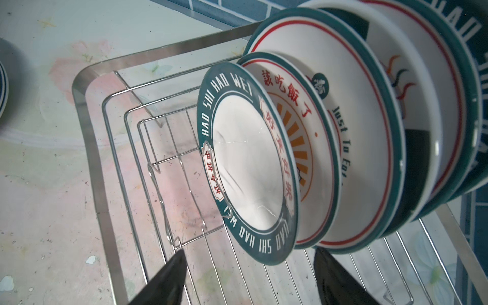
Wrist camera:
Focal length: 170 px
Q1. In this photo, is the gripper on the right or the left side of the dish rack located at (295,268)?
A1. left

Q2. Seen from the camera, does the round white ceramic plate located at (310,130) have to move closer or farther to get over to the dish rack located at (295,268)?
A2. farther

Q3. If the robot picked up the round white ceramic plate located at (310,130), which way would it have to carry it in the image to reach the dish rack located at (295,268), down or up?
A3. down

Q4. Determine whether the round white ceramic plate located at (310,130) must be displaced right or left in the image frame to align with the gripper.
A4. left

